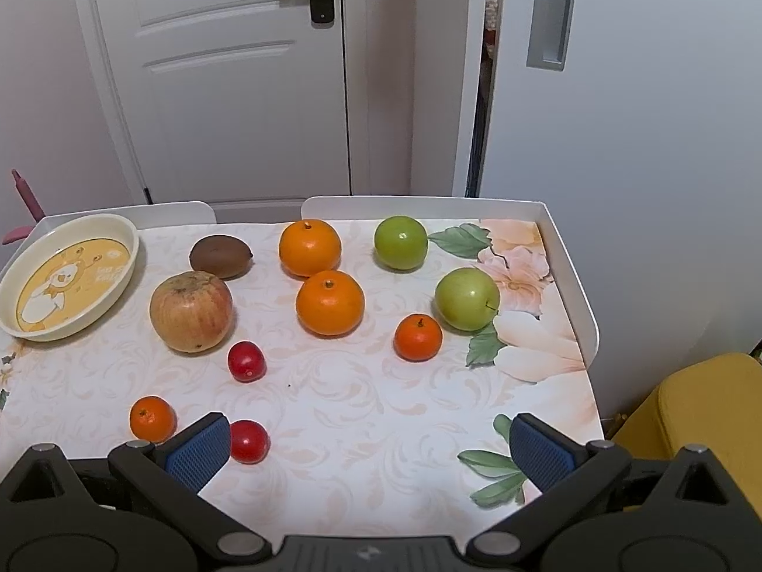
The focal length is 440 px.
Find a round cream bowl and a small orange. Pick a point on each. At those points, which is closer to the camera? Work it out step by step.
Round cream bowl: at (99, 224), depth ≈ 46.3 cm
Small orange: at (330, 299), depth ≈ 35.2 cm
Compare the depths: 35.2 < 46.3
Closer: small orange
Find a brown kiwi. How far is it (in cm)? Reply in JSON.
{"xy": [222, 256], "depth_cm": 40.8}
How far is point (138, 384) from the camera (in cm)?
34.0
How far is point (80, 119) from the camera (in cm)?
102.2
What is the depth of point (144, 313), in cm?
39.7
